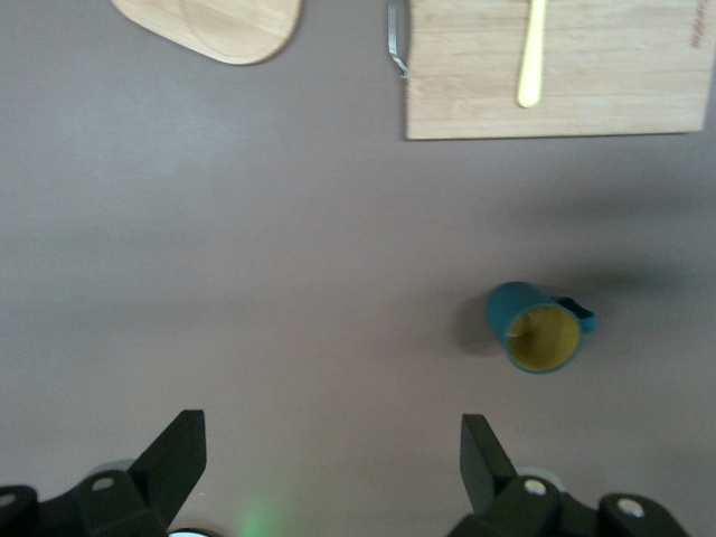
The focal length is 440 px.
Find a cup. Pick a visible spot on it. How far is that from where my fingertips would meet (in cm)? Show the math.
Where the fingertips would meet: at (334, 437), depth ≈ 16.4 cm
Cup: at (538, 327), depth ≈ 53.2 cm
Forward = object depth - fingertip depth = 53.2 - 16.4 = 36.8 cm
Right of the fingertips ≈ 22.8 cm
Down from the fingertips ≈ 0.4 cm
Straight-line distance = √(forward² + right² + down²) = √(36.8² + 22.8² + 0.4²) = 43.3 cm
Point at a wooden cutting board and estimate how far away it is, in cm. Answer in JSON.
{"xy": [628, 62], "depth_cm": 46.7}
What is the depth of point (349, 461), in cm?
61.3
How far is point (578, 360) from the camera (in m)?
0.571
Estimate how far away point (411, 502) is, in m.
0.628
